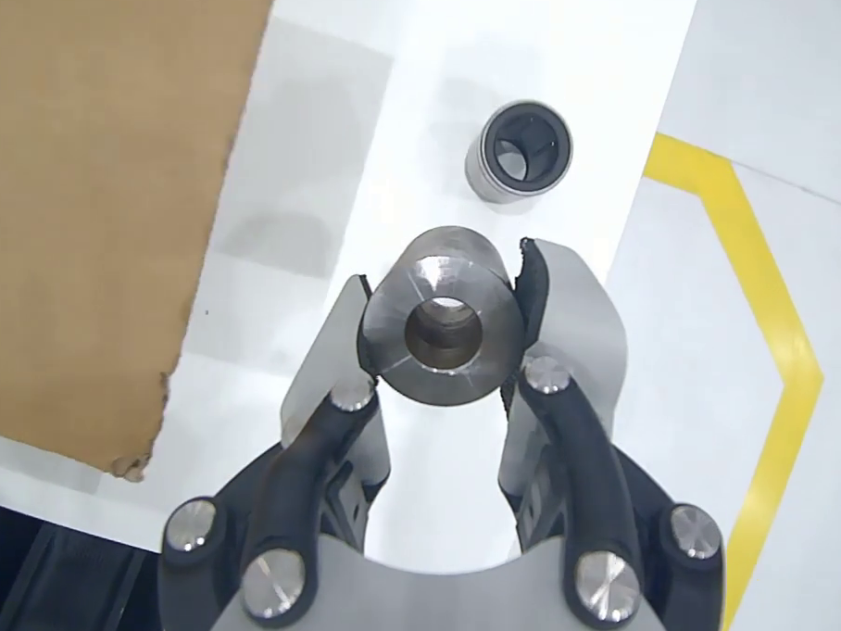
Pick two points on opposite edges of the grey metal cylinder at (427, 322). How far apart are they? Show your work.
True size ~ 3.6 cm
Opposite edges: (366, 343), (512, 295)
Size in the image = sqrt((512 - 366)**2 + (343 - 295)**2) = 154 px
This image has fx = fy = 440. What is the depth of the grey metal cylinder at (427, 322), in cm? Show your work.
Distance from the camera = focal length * true size / size in the image = 440 * 3.6 / 154 = 10.3 cm
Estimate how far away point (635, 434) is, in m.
0.959
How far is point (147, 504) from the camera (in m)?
0.313
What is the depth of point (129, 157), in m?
0.139
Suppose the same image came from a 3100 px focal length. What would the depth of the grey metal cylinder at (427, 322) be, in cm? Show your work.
Distance from the camera = focal length * true size / size in the image = 3100 * 3.6 / 154 = 72.5 cm
